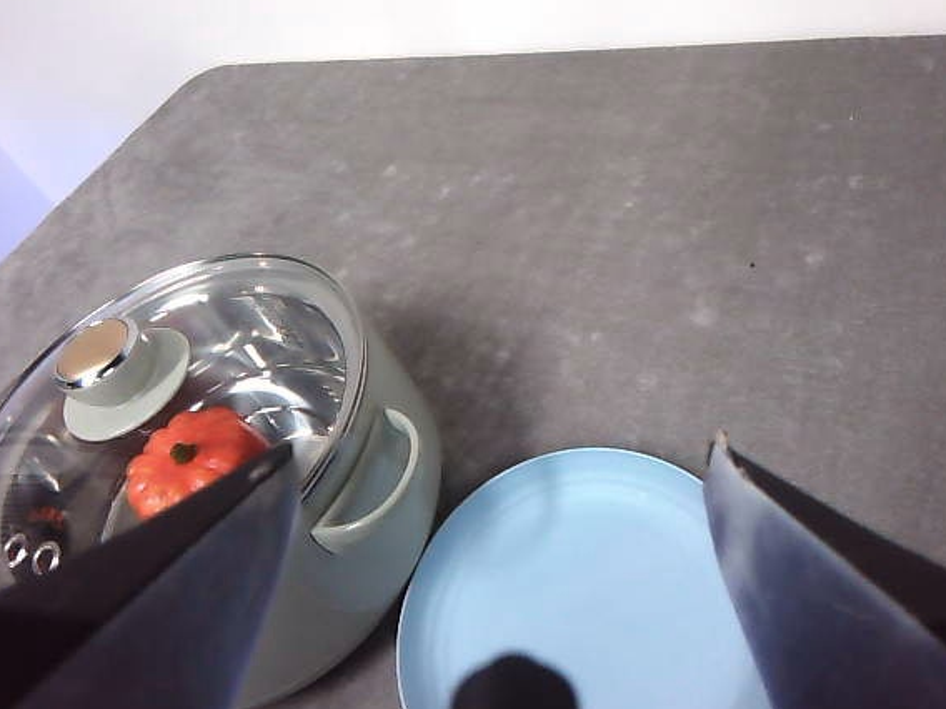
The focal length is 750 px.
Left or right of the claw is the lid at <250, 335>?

left

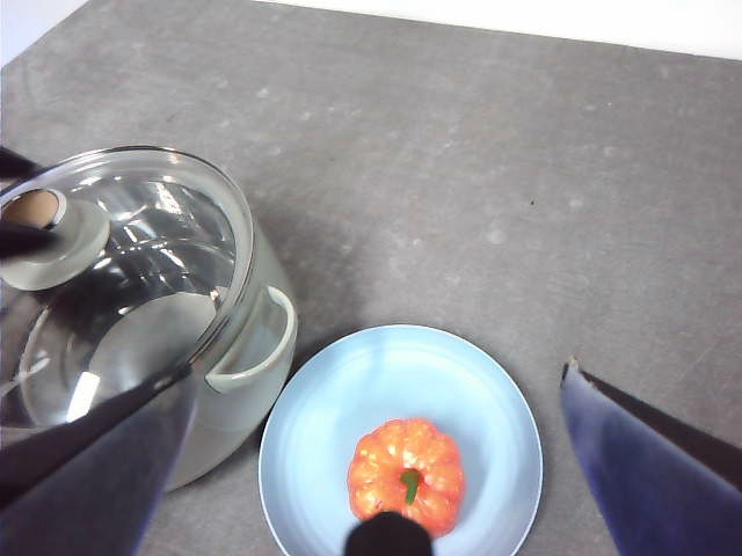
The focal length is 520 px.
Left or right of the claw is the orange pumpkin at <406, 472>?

right

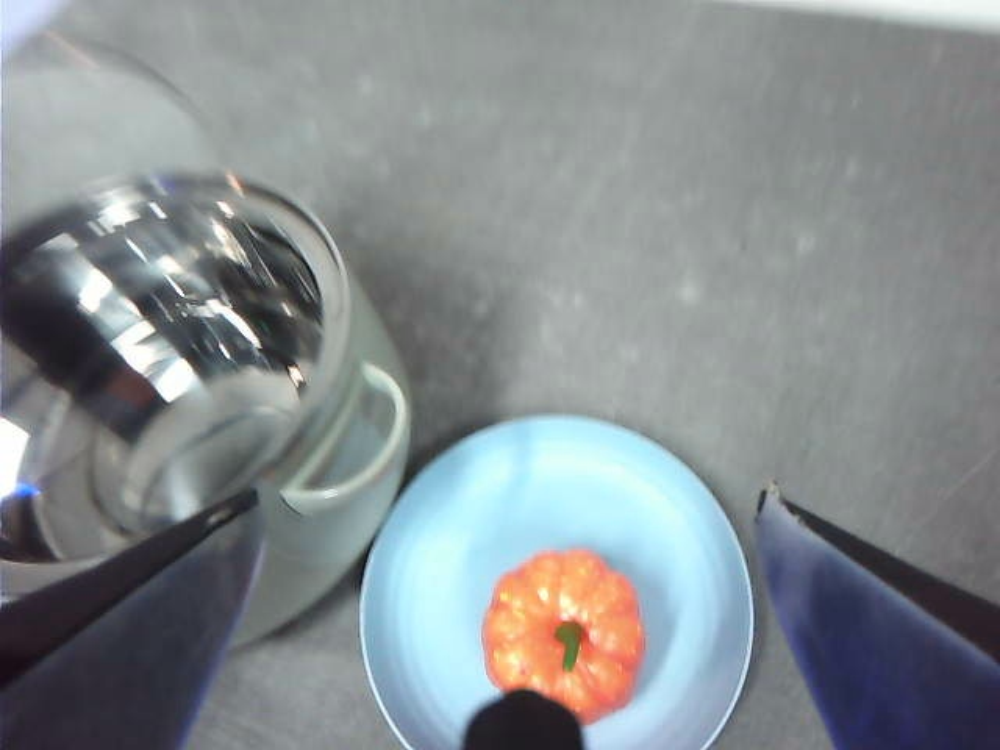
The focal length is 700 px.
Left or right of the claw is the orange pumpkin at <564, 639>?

right

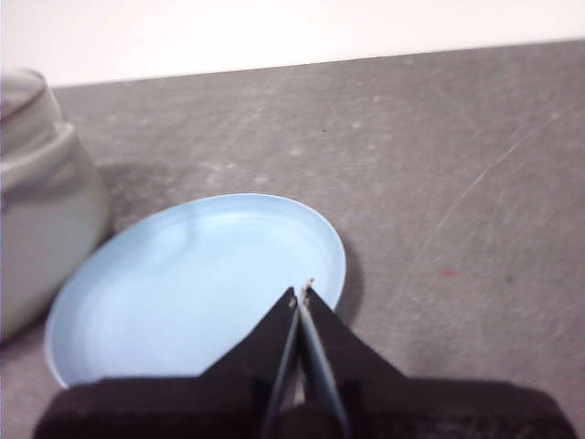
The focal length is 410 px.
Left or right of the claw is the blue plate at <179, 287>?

left

